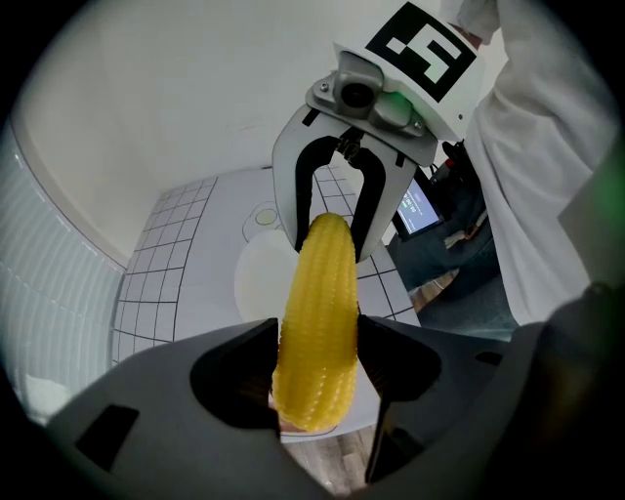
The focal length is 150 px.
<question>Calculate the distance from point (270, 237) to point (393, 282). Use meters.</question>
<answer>0.222 m</answer>
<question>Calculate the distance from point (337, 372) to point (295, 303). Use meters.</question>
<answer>0.046 m</answer>
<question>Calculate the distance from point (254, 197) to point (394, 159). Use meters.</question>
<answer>0.322 m</answer>
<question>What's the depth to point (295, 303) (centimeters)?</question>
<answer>8.7 cm</answer>
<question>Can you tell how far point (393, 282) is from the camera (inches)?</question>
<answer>8.7 in</answer>
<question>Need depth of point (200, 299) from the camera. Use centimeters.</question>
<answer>20.0 cm</answer>
